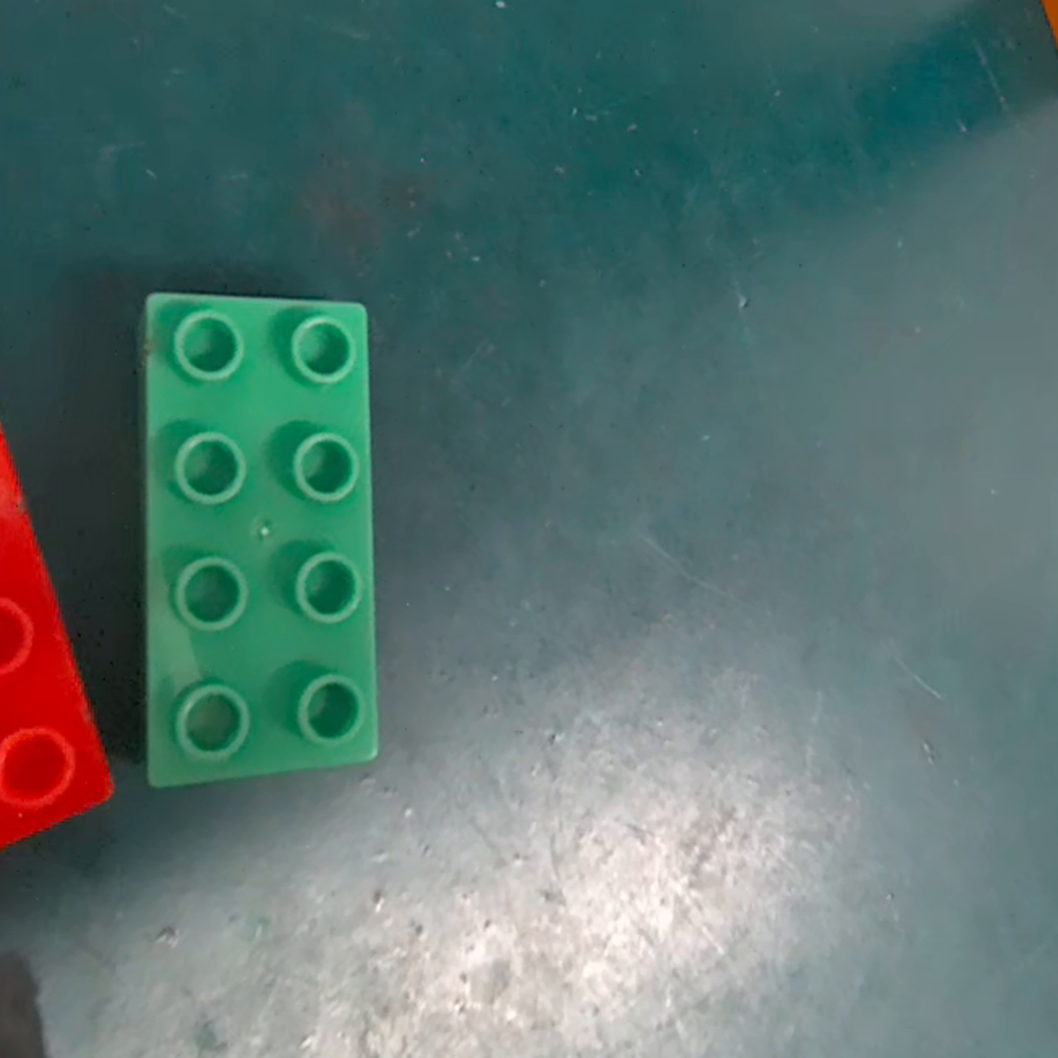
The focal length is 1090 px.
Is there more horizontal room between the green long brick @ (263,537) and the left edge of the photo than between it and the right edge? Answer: no
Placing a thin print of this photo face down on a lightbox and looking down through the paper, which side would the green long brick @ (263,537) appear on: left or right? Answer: right
